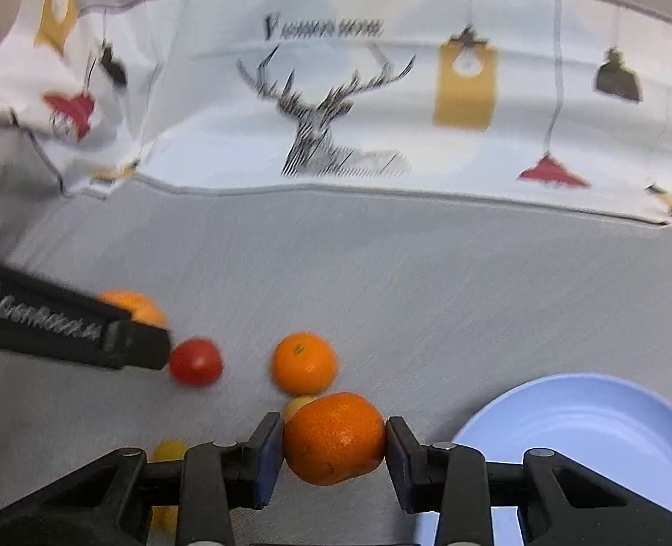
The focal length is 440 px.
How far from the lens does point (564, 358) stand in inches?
10.35

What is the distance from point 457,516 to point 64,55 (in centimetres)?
51.5

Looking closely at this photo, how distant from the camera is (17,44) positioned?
0.350m

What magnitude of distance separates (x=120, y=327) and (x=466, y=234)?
294 millimetres

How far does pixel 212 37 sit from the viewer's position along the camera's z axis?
0.439 metres

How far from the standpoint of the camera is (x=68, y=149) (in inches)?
15.58

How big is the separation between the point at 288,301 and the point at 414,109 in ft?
0.859

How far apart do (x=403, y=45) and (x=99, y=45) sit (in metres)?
0.344

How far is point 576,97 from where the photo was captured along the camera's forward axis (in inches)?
15.55

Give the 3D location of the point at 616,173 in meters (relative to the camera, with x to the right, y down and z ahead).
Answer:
(0.313, -0.121, 0.414)

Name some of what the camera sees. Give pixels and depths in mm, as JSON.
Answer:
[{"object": "red tomato", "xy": [196, 361], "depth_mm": 250}, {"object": "blue plate", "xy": [611, 446], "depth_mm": 207}]

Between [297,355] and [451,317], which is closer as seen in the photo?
[297,355]

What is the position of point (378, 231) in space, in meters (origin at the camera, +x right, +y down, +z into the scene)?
(0.034, -0.034, 0.356)

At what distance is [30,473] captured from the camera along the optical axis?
208 millimetres

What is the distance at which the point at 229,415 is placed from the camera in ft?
0.807

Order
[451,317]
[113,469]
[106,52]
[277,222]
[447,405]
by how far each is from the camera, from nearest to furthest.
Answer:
1. [113,469]
2. [447,405]
3. [451,317]
4. [277,222]
5. [106,52]

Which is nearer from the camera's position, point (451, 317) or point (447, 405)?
point (447, 405)

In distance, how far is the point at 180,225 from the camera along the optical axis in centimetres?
37.1
